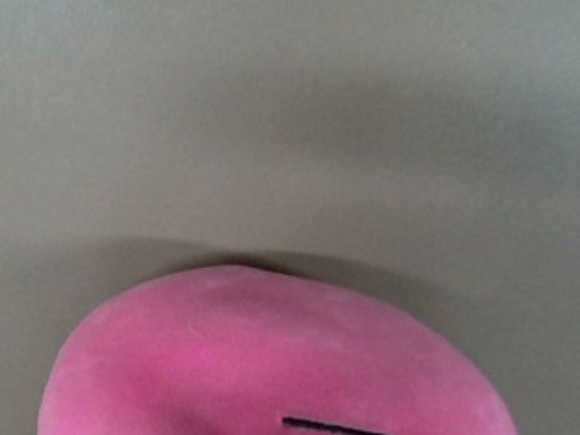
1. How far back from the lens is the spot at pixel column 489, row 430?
Approximately 24.7 centimetres.
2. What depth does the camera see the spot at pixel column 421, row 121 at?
Approximately 32.6 centimetres.
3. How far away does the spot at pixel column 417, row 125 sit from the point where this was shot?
Approximately 32.6 centimetres.
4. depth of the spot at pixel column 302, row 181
Approximately 32.7 centimetres.
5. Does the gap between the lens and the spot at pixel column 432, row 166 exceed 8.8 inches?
Yes.
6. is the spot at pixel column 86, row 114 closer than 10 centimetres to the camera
No.
